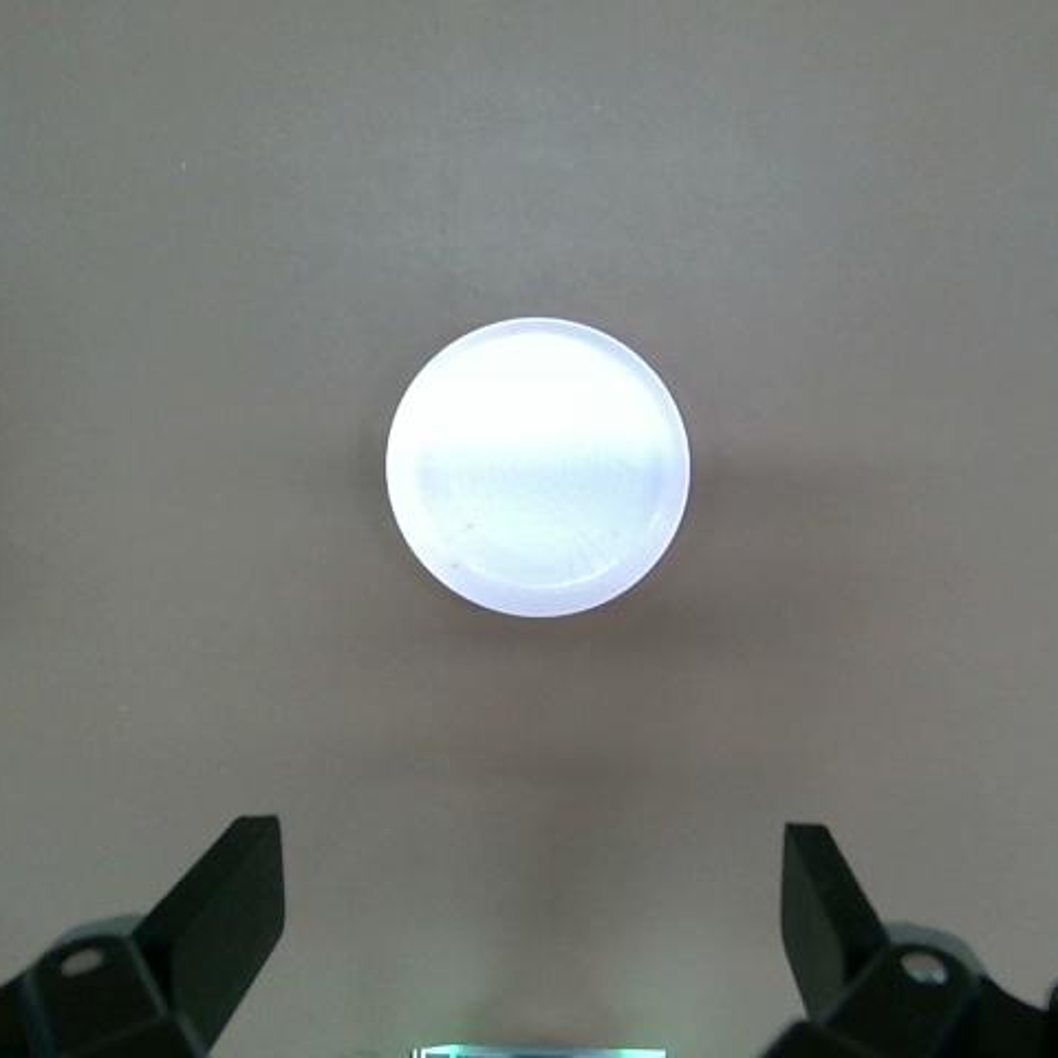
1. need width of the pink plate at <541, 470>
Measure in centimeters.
18.6 cm
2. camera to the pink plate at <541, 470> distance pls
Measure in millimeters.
533 mm
